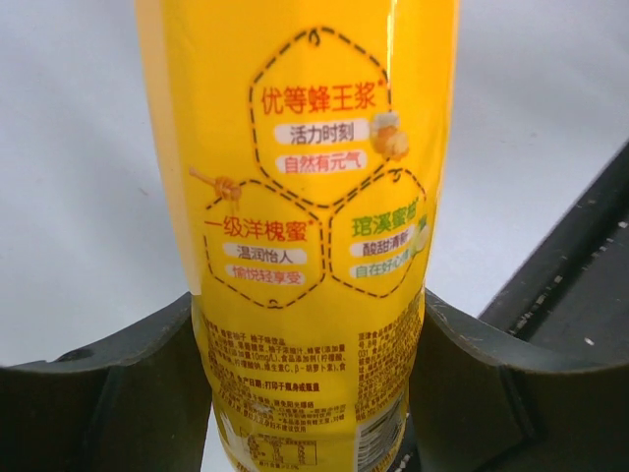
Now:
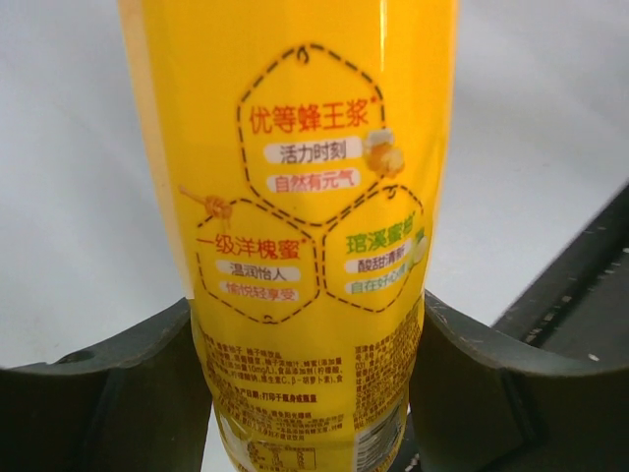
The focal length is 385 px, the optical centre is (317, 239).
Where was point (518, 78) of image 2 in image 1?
[502, 39]
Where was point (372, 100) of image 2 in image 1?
moved
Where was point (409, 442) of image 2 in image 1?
on the gripper
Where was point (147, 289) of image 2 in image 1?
[96, 291]
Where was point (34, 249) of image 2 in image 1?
out of view
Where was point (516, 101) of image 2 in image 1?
[500, 66]
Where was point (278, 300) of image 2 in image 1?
moved
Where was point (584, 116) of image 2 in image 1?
[572, 80]
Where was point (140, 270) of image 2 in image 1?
[85, 270]
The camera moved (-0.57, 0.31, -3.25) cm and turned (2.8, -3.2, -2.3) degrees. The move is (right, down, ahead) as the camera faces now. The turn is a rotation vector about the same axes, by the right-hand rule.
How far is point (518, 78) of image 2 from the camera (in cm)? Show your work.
In image 1: (502, 39)
Lens distortion: small
Without the rotation = (502, 39) rotated by (-2.8, 3.2, 2.3) degrees = (532, 65)
Disparity in x = 532 - 518 = 14 px
Pixels from centre = 532 - 317 = 215 px
Depth = (focal length * move right - pixels from centre * move ahead) / disparity = (385 * (-0.57) - 215 * (-3.25)) / 14 = (-219.45 - (-698.75)) / 14 = 479.3 / 14 = 34.2 cm
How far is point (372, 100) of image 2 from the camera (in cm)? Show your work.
In image 1: it moved, so can't triangulate
Estimated depth ~ 6.0 cm
